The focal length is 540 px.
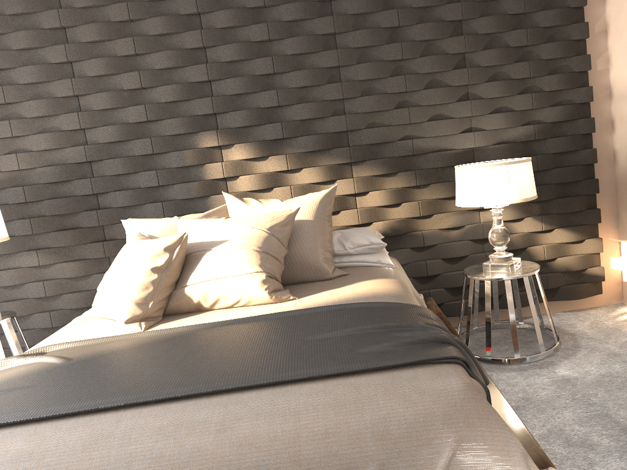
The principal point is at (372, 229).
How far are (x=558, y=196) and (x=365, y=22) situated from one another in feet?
5.49

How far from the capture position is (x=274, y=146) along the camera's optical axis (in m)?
3.38

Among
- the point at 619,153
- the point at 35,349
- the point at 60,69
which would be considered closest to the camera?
the point at 35,349

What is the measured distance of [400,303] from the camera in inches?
85.7

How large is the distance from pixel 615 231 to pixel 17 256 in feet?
12.8

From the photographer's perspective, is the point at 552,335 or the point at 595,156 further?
the point at 595,156

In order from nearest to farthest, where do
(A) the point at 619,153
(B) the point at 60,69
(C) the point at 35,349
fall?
(C) the point at 35,349, (B) the point at 60,69, (A) the point at 619,153

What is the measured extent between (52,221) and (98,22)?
4.08 feet

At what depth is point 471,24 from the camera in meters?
3.39

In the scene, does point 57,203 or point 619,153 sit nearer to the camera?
point 57,203

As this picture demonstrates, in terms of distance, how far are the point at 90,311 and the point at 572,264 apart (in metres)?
2.94

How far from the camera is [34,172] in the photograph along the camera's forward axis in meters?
3.30

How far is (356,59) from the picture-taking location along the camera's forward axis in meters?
3.35

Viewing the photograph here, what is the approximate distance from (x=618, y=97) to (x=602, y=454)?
7.64 feet

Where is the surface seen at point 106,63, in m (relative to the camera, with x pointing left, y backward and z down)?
(1.59, -3.22, -0.99)

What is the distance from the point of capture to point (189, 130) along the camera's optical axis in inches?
130

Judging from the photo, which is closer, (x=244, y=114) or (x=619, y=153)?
(x=244, y=114)

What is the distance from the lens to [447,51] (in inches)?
133

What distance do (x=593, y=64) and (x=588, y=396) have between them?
2.18 m

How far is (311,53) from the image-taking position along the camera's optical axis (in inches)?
131

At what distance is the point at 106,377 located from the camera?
1.71m

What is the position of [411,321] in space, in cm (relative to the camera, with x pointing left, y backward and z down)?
(-14, -192, 33)

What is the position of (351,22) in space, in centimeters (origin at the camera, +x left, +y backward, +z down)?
(13, -332, -128)
